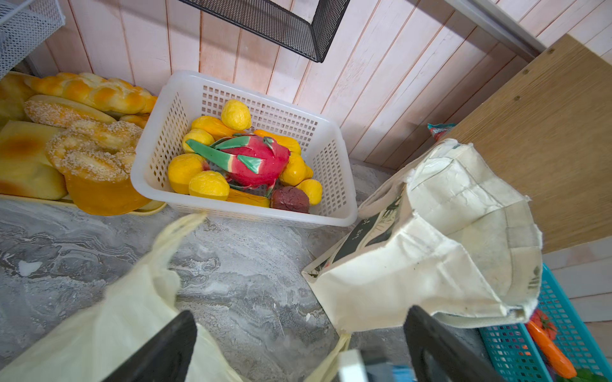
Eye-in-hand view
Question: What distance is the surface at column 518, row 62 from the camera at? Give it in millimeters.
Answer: 486 millimeters

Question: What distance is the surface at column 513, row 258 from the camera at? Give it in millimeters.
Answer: 301 millimeters

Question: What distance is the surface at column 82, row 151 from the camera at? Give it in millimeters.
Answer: 265 millimeters

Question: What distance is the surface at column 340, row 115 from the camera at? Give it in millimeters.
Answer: 550 millimeters

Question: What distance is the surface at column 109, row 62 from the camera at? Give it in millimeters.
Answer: 400 millimeters

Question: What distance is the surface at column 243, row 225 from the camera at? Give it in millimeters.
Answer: 406 millimeters

